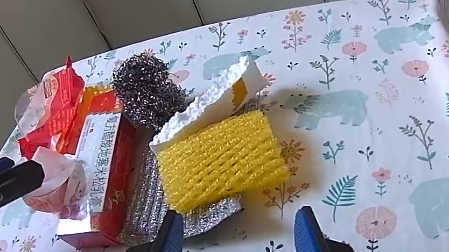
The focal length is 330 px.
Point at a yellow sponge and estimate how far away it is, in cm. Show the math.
Location: (232, 157)
Edge pixels: (161, 179), (277, 144)
Apparent span = √((277 - 161)² + (179 - 144)²) = 121 px
Real span ≈ 7.7 cm
Distance from the camera = focal length × real span / apparent span = 330 × 7.7 / 121 = 21.0 cm
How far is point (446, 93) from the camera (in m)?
0.21
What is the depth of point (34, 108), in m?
0.38
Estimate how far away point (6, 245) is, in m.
0.23
